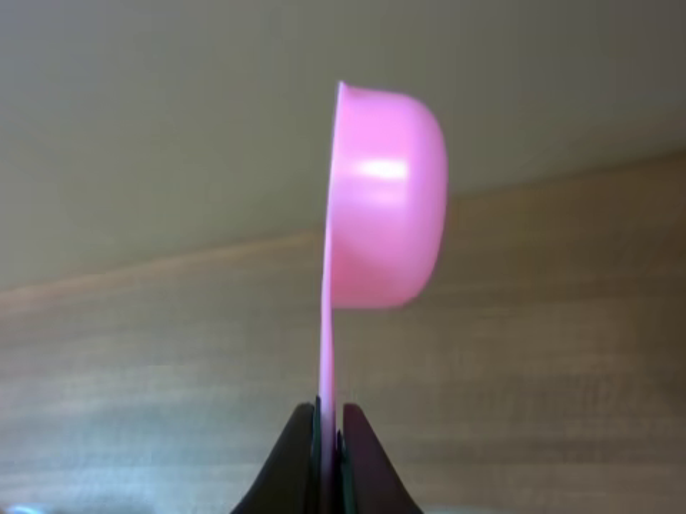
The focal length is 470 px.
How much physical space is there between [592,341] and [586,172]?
174 mm

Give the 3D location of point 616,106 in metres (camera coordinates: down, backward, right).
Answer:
(-0.122, -0.378, 0.221)

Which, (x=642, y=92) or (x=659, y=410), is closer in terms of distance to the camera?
(x=659, y=410)

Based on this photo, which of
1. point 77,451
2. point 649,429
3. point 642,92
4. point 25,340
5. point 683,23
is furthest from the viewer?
point 25,340

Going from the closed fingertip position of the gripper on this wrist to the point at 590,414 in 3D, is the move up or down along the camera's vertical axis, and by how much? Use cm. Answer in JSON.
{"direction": "down", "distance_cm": 6.9}

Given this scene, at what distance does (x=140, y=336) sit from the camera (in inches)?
18.21

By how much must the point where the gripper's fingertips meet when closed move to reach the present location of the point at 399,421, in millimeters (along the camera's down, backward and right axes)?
(86, -244, 44)

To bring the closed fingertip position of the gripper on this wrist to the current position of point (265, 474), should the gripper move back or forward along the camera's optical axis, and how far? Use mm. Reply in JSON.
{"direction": "back", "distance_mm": 30}

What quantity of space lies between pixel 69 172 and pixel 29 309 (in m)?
0.21

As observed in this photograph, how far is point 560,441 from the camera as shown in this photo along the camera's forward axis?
0.30 meters

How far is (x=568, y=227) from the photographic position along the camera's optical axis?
0.40m

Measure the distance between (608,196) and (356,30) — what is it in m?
0.26

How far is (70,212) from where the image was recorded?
1.546ft

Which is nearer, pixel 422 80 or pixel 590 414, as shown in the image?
pixel 590 414

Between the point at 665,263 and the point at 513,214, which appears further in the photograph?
the point at 513,214

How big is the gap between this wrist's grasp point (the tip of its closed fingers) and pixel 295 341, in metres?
0.32

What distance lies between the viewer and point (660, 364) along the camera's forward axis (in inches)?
12.34

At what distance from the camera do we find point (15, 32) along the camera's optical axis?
0.33 m

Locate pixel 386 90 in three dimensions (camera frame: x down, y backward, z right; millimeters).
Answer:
(-131, -365, 34)

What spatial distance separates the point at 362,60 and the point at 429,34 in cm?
5.1

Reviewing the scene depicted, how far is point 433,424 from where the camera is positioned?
33.1 cm

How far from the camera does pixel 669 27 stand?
1.077 ft

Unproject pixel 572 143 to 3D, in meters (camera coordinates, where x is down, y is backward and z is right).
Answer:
(-0.099, -0.407, 0.199)

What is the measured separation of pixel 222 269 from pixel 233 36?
0.783ft

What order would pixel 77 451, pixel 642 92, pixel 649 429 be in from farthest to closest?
pixel 77 451 > pixel 642 92 > pixel 649 429

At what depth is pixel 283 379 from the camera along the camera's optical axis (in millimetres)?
387
